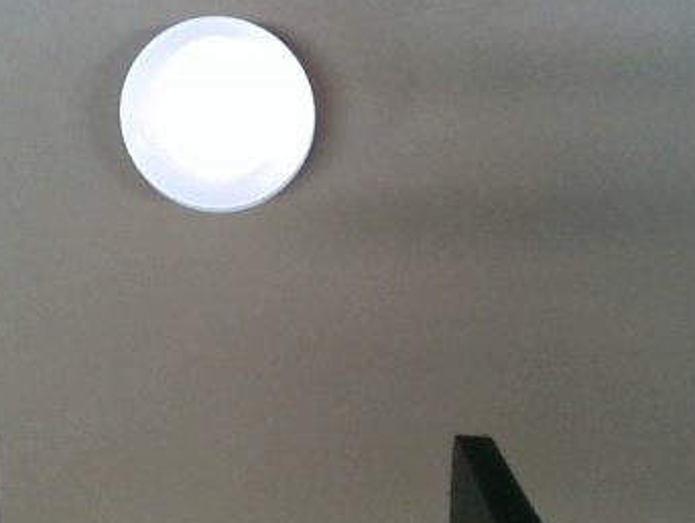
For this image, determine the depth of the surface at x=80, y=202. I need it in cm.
about 52 centimetres
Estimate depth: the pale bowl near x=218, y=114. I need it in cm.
about 51 centimetres
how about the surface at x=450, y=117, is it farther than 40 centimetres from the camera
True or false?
true
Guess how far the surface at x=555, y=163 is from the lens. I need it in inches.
about 21 inches
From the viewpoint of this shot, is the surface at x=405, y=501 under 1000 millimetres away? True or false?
true
